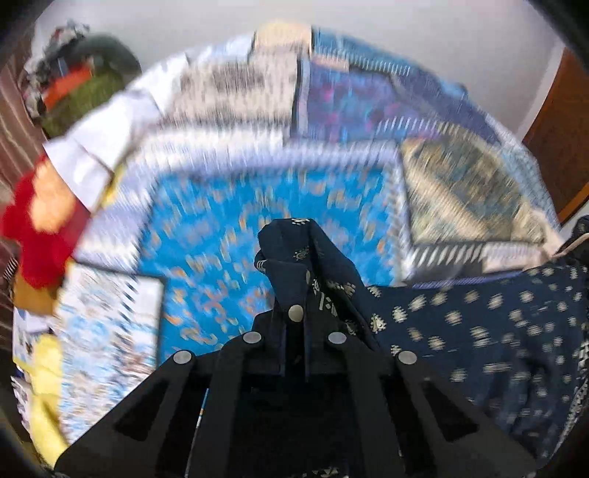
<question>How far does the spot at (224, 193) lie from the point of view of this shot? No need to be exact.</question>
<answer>0.23 m</answer>
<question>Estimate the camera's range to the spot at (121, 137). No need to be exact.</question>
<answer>0.28 m</answer>
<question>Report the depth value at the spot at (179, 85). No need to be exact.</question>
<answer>0.33 m</answer>
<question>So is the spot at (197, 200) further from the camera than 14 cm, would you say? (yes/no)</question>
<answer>Yes</answer>
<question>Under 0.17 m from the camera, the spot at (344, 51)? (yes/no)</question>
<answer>No</answer>
